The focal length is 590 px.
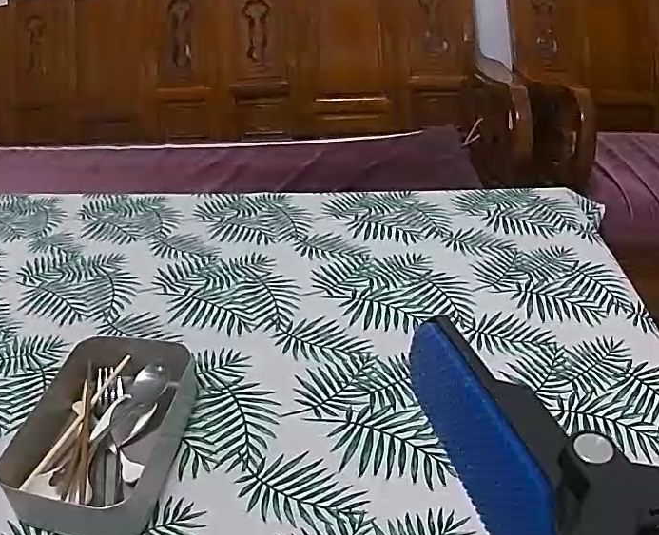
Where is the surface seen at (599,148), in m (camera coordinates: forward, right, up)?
(1.345, 0.693, 0.257)

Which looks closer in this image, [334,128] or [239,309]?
[239,309]

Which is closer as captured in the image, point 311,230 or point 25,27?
point 311,230

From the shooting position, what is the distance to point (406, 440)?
520mm

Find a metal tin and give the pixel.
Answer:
(24, 488)

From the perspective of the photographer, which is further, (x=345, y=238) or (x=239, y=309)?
(x=345, y=238)

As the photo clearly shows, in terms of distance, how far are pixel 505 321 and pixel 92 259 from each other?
1.878 feet

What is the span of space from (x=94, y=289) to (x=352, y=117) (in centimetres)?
99.1

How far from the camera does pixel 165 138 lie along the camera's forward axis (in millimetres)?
1600

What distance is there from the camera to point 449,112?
1519 mm

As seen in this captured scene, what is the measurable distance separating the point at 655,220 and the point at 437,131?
26.71 inches

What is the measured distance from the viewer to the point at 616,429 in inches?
19.87

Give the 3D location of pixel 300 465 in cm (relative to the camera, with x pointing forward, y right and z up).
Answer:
(49.6, -1.7, -17.3)

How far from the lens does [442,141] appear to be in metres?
1.467

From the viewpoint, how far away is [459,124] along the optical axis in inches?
60.07

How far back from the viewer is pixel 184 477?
18.84 inches

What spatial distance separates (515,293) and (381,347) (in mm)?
195

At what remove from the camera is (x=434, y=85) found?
4.938 ft

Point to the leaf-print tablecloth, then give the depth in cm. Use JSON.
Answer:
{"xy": [366, 298], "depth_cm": 71.5}
